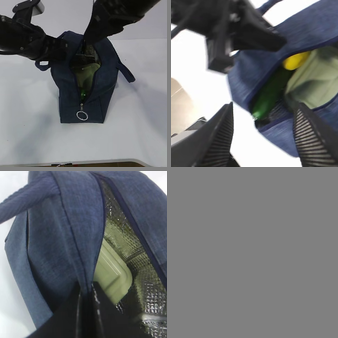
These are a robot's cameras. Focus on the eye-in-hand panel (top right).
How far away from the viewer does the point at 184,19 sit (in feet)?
0.684

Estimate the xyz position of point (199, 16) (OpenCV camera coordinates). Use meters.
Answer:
(-0.063, -0.077, 0.208)

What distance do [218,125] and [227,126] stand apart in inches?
0.62

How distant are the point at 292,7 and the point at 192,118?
1016 mm

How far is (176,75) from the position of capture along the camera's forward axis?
44.7 centimetres

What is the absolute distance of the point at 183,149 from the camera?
7.1cm

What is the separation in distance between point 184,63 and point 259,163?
11.57 inches

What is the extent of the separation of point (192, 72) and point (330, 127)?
1.327 feet

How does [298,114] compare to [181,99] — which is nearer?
[298,114]

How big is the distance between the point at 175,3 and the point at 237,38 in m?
0.078

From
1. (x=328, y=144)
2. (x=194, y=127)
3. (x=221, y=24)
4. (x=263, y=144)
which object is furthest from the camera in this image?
(x=194, y=127)

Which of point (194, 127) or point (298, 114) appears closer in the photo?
point (298, 114)

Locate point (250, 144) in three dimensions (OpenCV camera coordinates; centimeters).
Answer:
(-0.7, 12.8, 38.0)

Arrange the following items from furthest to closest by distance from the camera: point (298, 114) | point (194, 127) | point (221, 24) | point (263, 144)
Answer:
point (194, 127)
point (263, 144)
point (221, 24)
point (298, 114)

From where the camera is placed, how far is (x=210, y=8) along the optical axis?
0.207 metres

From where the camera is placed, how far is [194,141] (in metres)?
0.077

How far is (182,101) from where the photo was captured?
1228mm

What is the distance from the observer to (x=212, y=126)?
0.089m

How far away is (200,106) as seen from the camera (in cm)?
41.6

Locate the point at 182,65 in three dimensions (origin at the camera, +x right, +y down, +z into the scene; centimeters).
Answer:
(-17.7, -4.5, 45.1)

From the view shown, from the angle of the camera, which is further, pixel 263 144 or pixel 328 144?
pixel 263 144

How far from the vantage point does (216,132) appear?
85mm
